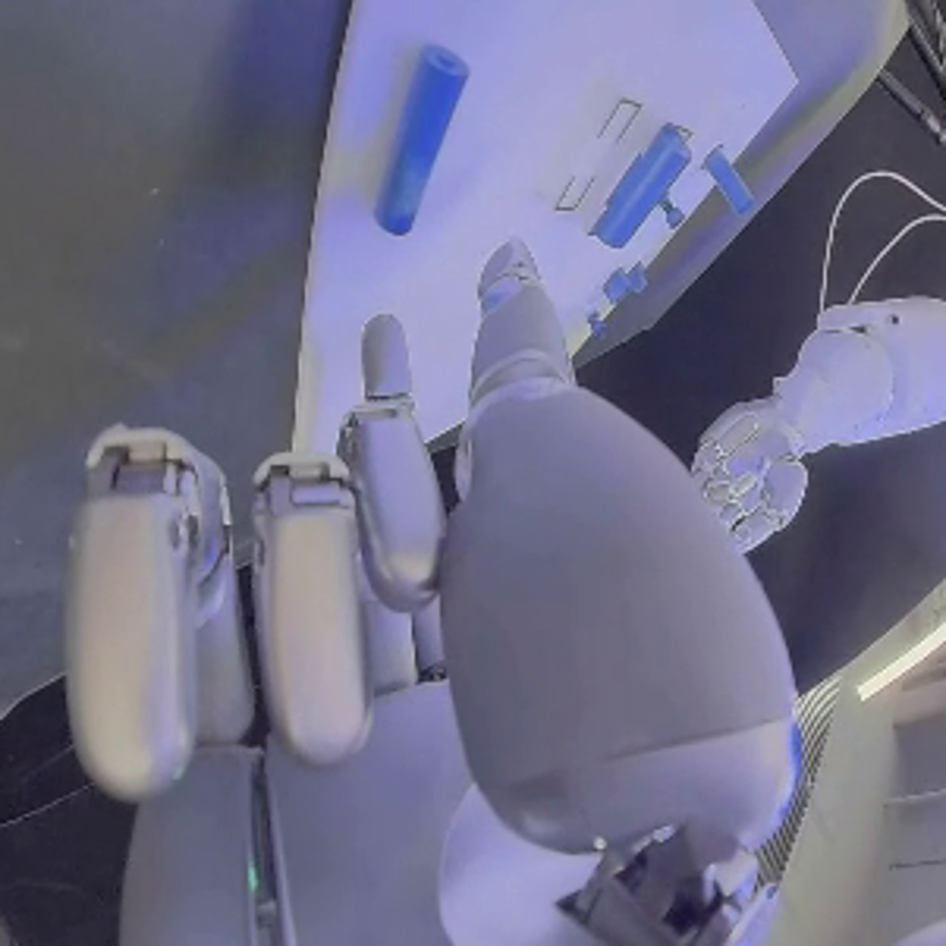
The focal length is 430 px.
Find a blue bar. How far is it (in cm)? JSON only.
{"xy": [438, 80], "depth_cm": 9.6}
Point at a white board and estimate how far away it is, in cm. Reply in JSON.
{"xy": [608, 4], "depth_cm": 11.8}
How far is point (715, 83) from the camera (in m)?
0.196
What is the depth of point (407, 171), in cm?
11.5
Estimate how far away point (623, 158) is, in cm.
18.2
